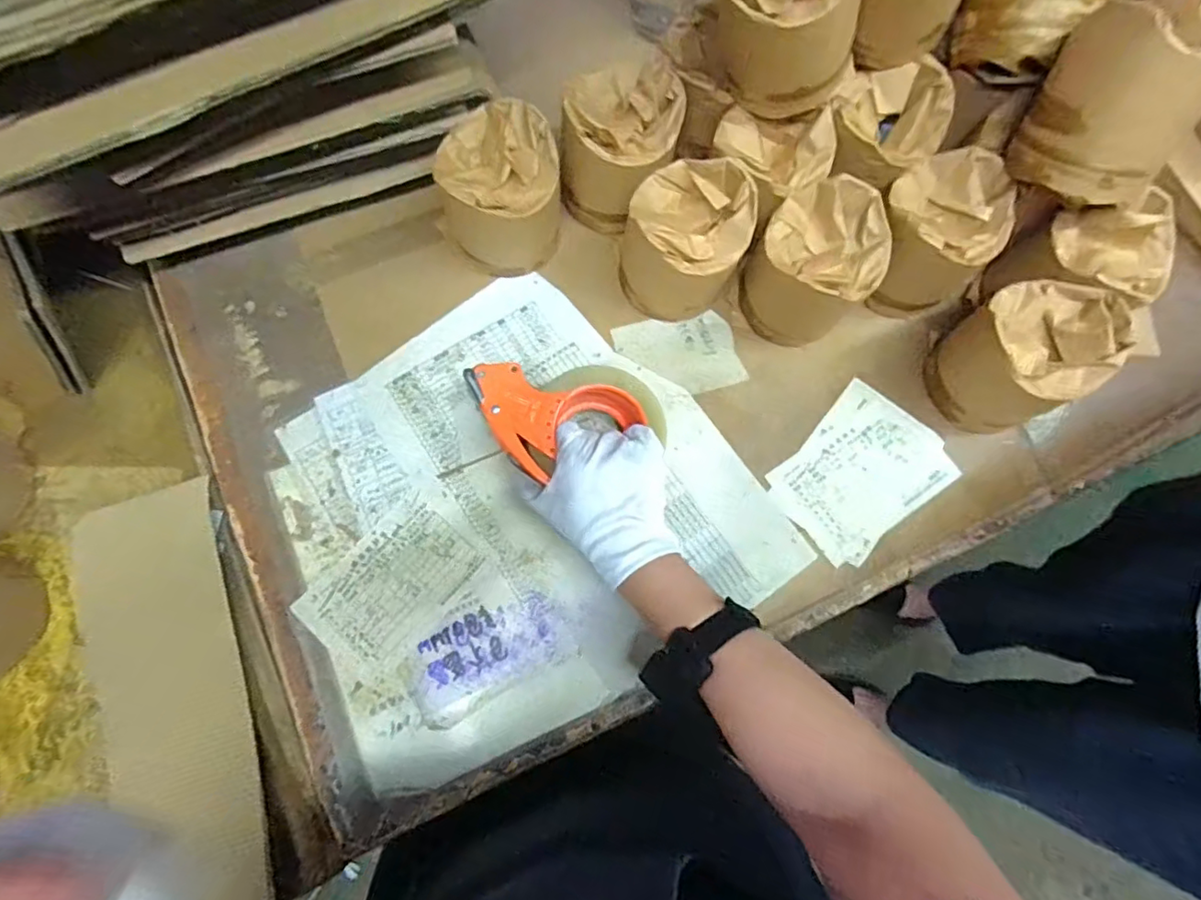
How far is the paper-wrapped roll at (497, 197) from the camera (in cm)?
52.3
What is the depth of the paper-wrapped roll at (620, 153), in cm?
54.2
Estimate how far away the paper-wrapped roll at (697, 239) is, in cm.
52.4
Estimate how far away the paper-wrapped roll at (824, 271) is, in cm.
52.2
